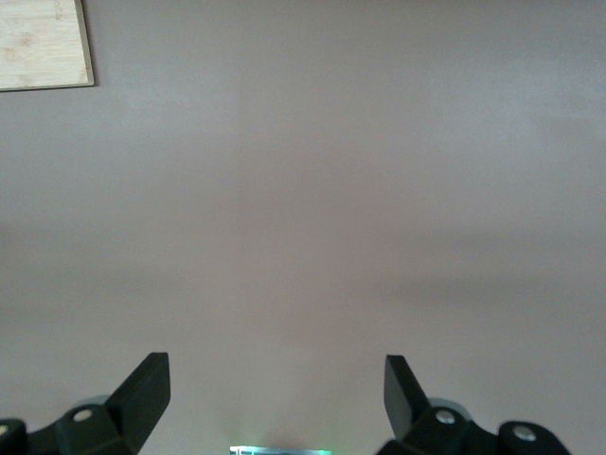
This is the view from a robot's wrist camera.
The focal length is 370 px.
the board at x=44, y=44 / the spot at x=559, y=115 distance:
0.78 meters
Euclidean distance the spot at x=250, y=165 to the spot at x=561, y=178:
0.49 meters
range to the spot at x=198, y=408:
0.68 meters
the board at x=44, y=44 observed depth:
0.54 meters
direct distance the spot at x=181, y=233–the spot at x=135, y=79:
0.25 meters
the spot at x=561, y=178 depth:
0.57 meters
